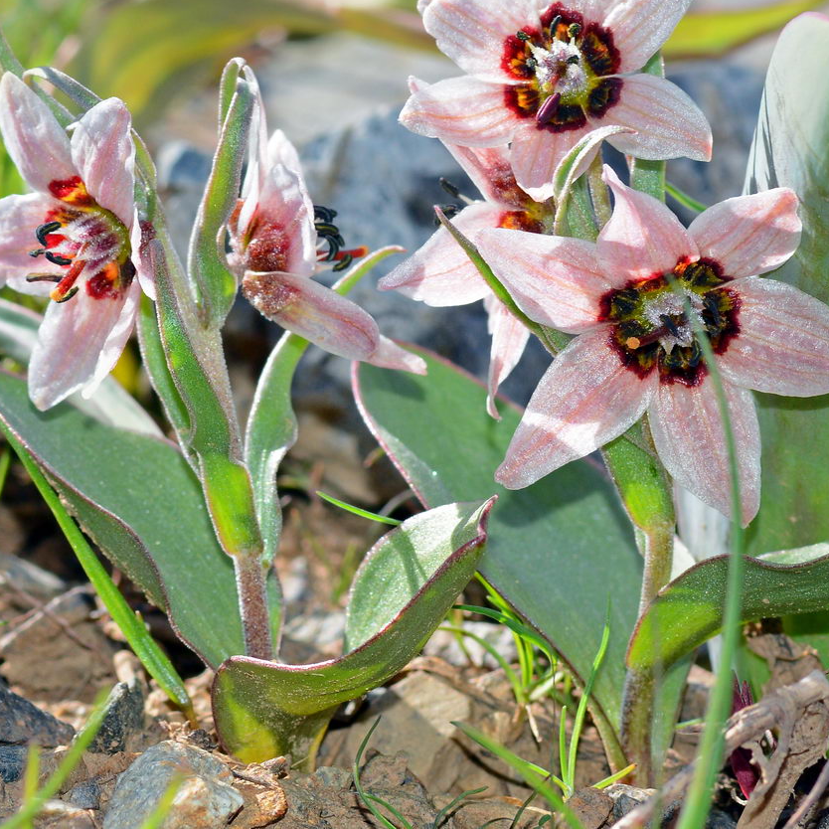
I'm about to grab the dark maroon flower center at (670, 320). How wide is it? A rough figure will do.
=> 13 millimetres
Give your best guess for how wide the flower petal at (575, 410) is. A rough figure will do.
=> 9 millimetres
Report the depth value at the flower petal at (575, 410). A rough figure will do.
=> 195 millimetres
